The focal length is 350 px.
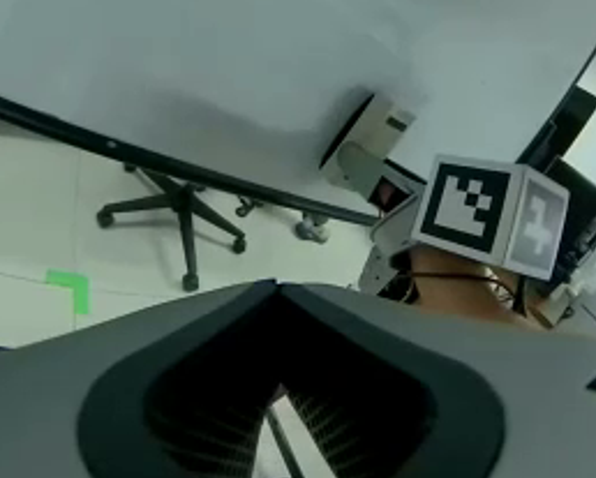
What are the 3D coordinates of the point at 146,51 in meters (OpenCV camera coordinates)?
(-0.118, -0.135, 0.224)

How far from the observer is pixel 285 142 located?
351 mm

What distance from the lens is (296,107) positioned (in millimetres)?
323

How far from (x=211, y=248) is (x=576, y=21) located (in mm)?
1492

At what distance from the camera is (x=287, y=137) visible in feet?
1.141

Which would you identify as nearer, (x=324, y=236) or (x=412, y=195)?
(x=412, y=195)

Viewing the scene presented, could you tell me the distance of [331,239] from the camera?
2.313 meters

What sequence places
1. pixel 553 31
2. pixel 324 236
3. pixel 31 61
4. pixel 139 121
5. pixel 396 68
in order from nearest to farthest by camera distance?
pixel 31 61 → pixel 139 121 → pixel 396 68 → pixel 553 31 → pixel 324 236

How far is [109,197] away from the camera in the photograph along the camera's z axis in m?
1.351

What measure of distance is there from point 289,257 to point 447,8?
1643 mm

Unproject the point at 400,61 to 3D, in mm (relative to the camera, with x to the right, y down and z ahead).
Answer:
(115, -184, 332)

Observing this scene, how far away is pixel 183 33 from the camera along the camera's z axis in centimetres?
22.4

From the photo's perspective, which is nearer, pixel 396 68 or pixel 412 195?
pixel 412 195

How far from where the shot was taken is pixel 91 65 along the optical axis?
0.703 ft

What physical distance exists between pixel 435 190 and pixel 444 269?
0.058 m

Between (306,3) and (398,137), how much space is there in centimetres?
17.3

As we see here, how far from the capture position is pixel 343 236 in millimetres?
2433

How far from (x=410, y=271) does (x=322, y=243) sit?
193.3cm

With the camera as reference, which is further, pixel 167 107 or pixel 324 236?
pixel 324 236

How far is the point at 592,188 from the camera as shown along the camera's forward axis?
132.0cm

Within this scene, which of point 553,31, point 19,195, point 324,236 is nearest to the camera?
point 553,31

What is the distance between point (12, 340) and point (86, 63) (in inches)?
39.04

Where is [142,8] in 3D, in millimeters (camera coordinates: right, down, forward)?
(-115, -157, 197)
